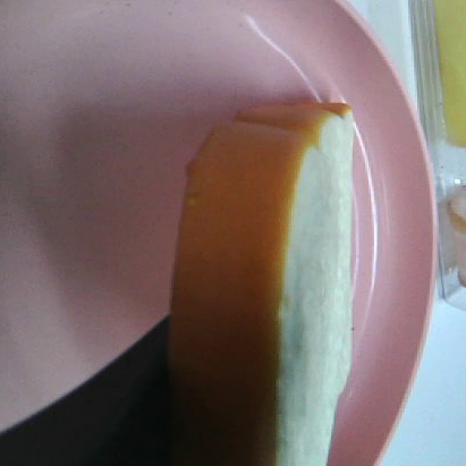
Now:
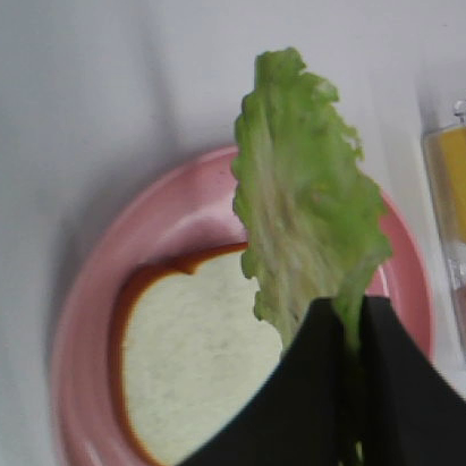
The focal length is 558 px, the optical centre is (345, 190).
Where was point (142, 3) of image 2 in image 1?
out of view
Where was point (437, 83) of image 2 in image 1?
out of view
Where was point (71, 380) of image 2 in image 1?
out of view
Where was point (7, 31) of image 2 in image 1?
out of view
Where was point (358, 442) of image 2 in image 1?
on the gripper
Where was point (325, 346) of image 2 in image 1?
on the gripper
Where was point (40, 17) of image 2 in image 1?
out of view
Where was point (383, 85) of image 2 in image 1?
out of view
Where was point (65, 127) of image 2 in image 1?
out of view
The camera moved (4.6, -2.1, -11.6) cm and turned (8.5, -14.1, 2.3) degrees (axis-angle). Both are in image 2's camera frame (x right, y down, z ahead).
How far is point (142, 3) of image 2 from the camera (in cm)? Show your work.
In image 1: out of view, so can't triangulate
Depth ≈ 28.3 cm
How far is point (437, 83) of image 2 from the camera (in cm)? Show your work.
In image 1: out of view, so can't triangulate
Depth ≈ 40.7 cm
